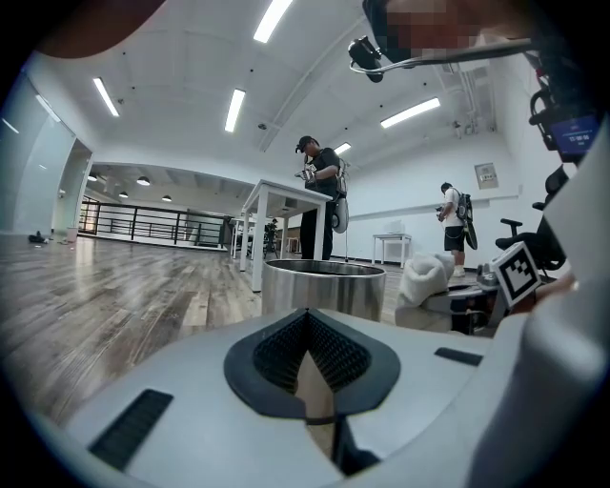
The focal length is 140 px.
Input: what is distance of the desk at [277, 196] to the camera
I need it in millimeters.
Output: 1048 millimeters
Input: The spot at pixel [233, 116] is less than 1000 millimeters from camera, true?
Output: no
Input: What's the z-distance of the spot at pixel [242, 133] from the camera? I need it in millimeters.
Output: 3478 millimeters
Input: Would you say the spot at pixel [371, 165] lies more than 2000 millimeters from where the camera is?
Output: yes
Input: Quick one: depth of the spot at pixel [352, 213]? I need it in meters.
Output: 4.70 meters
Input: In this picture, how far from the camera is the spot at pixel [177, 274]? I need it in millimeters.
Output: 978 millimeters
